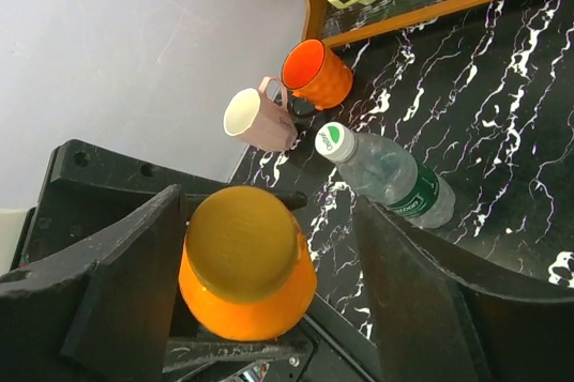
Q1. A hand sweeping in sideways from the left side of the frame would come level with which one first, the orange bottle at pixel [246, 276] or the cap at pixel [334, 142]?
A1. the orange bottle

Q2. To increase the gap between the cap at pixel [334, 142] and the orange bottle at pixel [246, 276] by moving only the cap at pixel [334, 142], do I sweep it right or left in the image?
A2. right

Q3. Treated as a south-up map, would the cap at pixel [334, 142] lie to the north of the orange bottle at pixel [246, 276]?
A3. no

